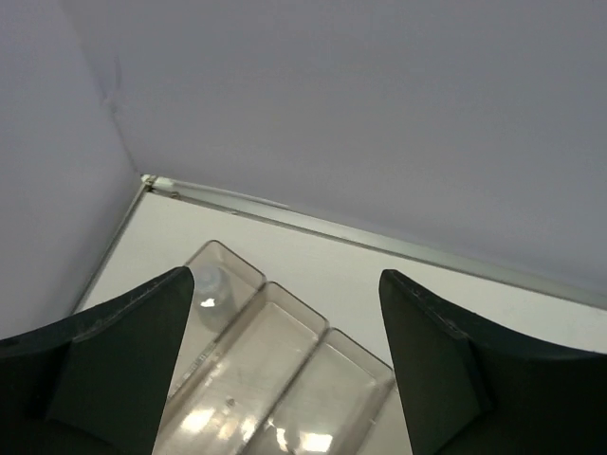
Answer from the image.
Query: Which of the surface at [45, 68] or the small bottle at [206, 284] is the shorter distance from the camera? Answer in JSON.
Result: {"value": "surface at [45, 68]"}
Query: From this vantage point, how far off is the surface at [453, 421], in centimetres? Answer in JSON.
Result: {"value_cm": 7.8}
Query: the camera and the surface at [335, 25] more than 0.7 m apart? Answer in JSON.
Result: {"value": false}
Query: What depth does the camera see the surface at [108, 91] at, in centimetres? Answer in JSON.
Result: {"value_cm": 40.2}
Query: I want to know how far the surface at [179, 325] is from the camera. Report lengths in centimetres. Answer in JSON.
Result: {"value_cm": 13.5}
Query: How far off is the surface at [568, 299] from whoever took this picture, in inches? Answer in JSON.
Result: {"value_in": 19.1}
